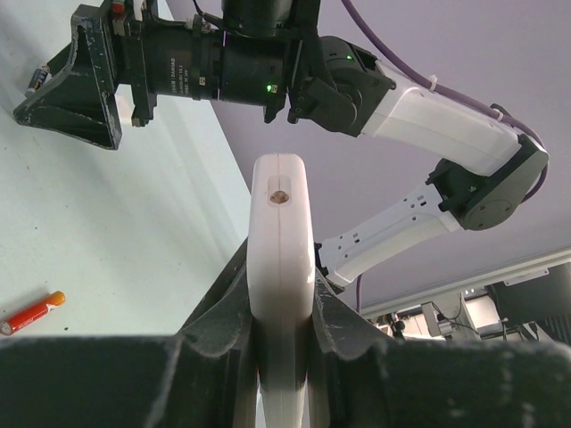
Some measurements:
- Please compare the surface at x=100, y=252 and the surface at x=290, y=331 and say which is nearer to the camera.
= surface at x=290, y=331
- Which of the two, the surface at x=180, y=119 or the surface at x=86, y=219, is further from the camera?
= surface at x=180, y=119
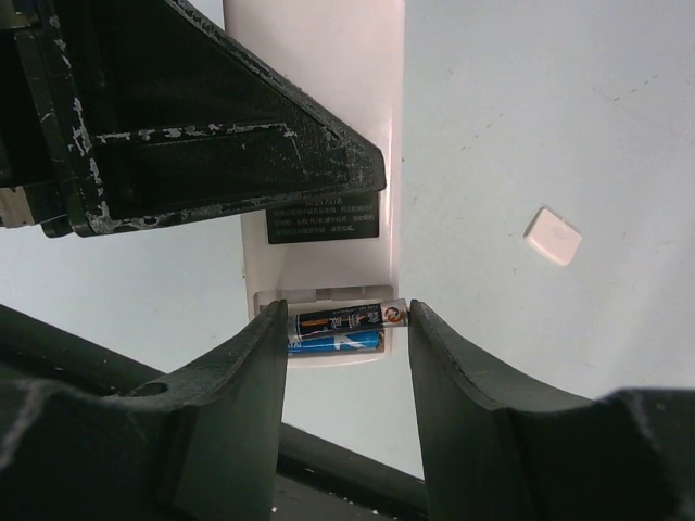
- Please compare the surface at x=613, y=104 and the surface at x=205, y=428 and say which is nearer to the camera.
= surface at x=205, y=428
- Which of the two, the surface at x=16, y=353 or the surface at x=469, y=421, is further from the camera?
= surface at x=16, y=353
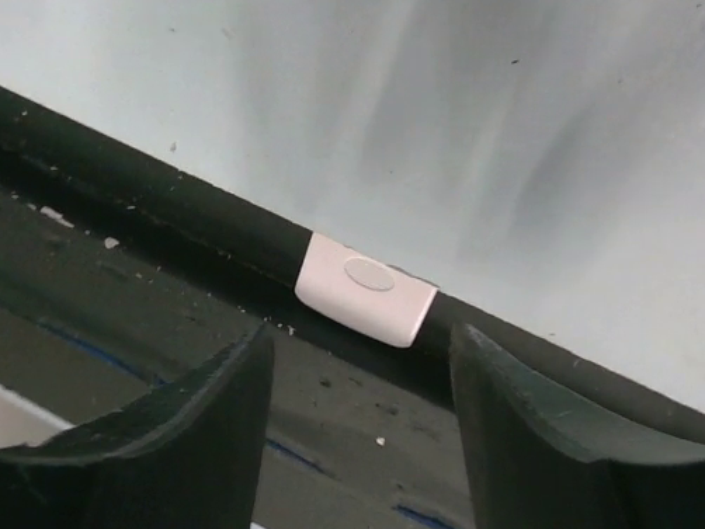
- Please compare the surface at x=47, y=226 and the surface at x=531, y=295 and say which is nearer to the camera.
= surface at x=531, y=295
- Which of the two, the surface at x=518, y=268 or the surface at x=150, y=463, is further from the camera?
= surface at x=518, y=268
